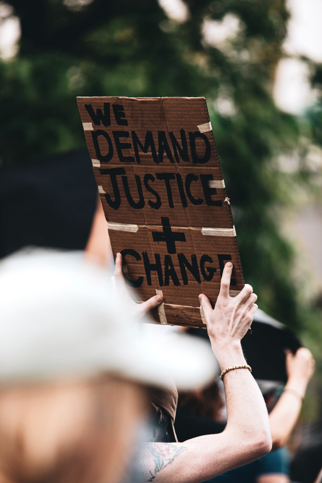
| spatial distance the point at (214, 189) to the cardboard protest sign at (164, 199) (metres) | 0.13 |
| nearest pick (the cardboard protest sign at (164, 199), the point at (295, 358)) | cardboard protest sign at (164, 199) |
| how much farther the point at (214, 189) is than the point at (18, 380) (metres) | 0.32 |
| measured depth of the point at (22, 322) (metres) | 1.21 |
